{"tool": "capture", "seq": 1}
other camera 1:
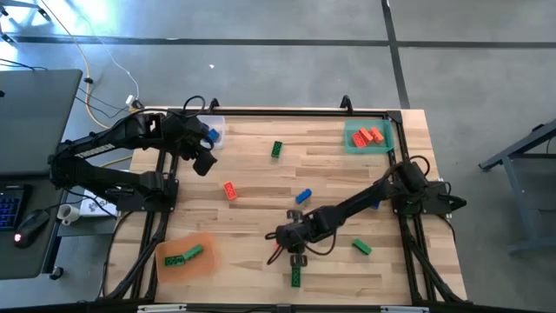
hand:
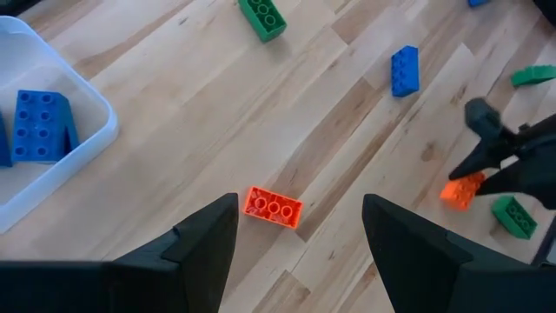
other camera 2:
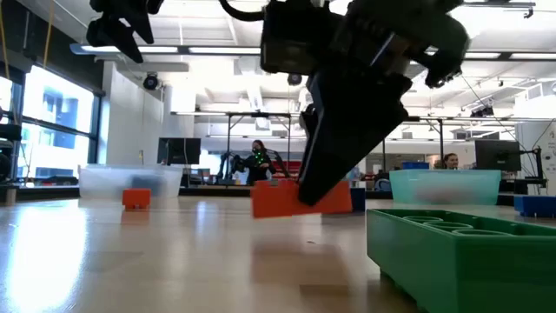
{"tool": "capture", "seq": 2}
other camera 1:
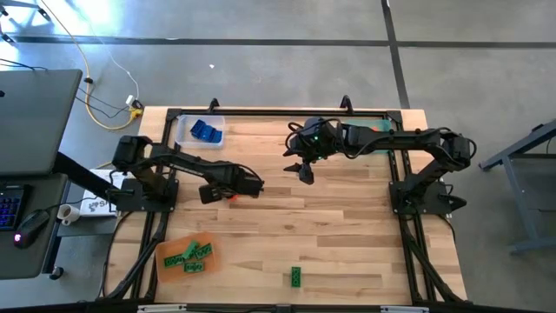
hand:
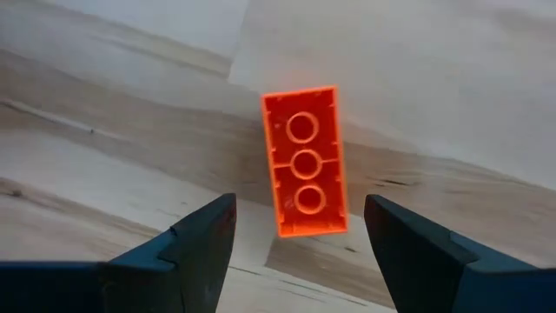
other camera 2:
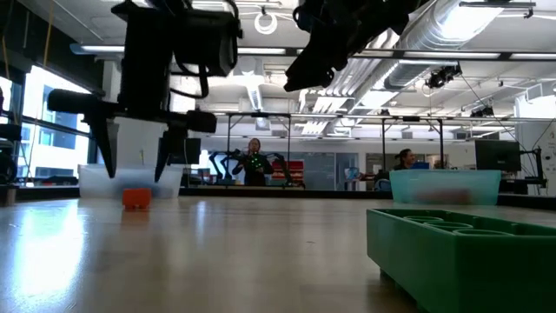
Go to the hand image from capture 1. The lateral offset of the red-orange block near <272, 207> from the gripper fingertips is 2.0 centimetres to the left.
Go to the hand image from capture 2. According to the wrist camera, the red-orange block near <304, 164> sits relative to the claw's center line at 1.1 centimetres up.
